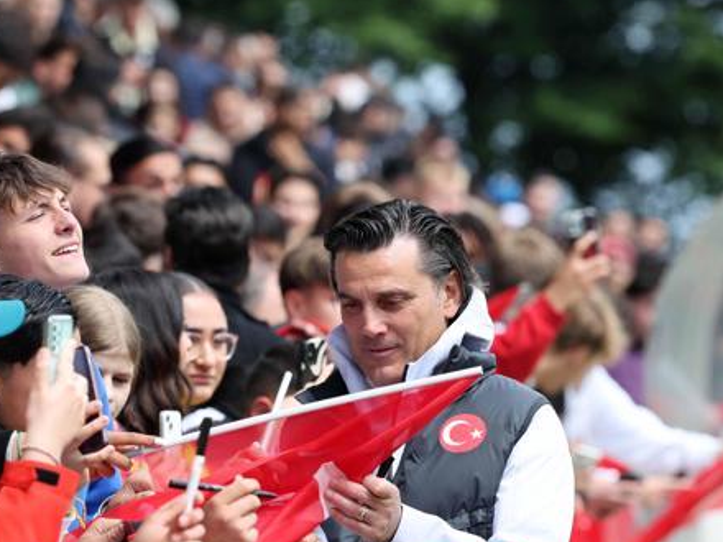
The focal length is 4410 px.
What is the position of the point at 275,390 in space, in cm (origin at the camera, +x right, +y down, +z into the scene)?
(-26, 36, 1323)

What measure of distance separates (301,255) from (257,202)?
5538 mm

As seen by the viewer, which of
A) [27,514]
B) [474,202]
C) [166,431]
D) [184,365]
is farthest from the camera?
[474,202]

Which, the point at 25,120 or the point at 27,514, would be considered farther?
the point at 25,120

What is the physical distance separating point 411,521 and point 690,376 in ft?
55.5

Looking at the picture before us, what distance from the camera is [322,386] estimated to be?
10.8 metres

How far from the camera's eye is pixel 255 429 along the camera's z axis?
32.8 feet

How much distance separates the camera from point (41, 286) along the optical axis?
405 inches

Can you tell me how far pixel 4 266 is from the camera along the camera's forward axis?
1148 centimetres

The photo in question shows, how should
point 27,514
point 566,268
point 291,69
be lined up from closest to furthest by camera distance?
point 27,514
point 566,268
point 291,69

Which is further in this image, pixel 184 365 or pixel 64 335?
pixel 184 365

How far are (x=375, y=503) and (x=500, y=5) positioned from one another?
49.8m

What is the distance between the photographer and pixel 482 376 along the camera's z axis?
1026cm

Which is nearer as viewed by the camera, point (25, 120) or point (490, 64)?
point (25, 120)

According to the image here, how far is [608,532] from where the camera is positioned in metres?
21.2

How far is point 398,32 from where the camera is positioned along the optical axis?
52.6m

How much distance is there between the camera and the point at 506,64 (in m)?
60.9

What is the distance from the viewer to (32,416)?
8840mm

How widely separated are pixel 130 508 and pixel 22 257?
74.4 inches

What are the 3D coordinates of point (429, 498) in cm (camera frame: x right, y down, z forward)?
(16, 52, 1008)

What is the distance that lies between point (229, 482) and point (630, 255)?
2540 centimetres

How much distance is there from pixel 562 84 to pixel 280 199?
4021cm

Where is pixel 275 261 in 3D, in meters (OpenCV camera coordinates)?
(-0.35, -0.04, 17.89)
